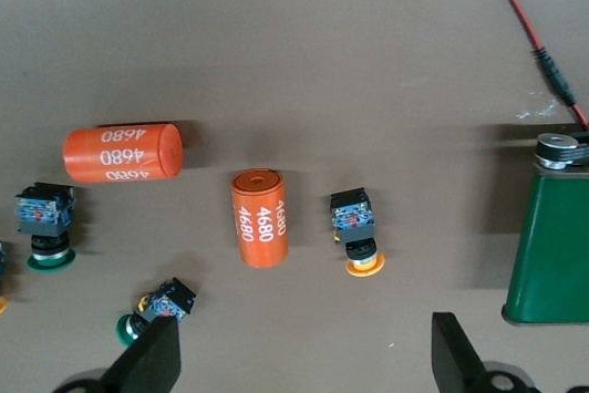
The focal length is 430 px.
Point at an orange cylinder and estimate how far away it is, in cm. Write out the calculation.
Location: (259, 218)
Opposite edges: (256, 169), (266, 267)
Apparent size = sqrt((266 - 256)**2 + (267 - 169)**2) = 99 px
Actual size ~ 8.9 cm
Distance from the camera = focal length * actual size / apparent size = 430 * 8.9 / 99 = 38.7 cm
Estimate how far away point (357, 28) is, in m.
0.342
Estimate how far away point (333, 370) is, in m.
0.510
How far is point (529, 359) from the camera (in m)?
0.512
